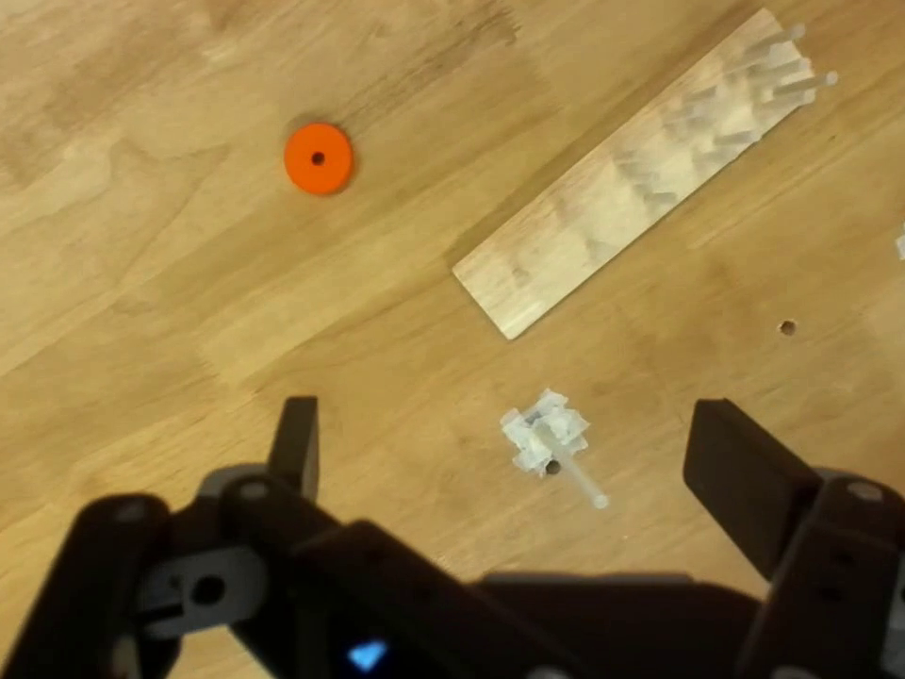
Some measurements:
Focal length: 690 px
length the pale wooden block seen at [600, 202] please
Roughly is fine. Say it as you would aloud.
twenty-one centimetres

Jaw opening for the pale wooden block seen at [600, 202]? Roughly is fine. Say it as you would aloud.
five centimetres

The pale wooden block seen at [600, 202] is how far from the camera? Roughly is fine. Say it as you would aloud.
thirty-eight centimetres

